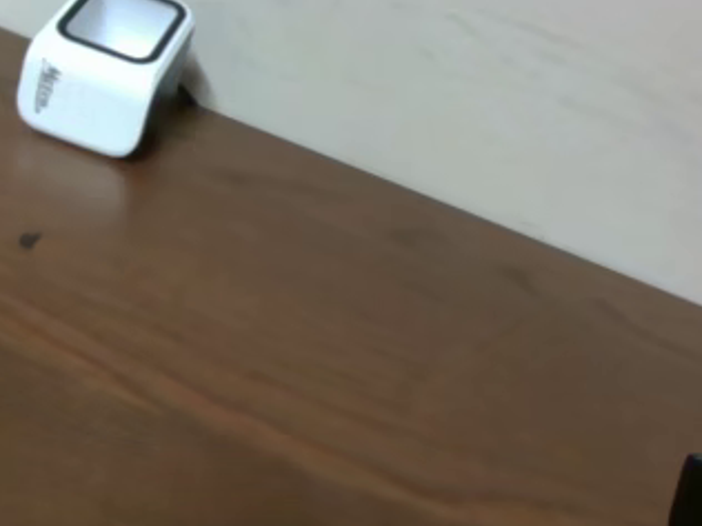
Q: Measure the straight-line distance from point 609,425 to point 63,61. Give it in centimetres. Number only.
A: 40.6
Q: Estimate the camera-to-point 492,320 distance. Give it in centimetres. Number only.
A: 48.9
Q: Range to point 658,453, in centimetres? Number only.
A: 43.1
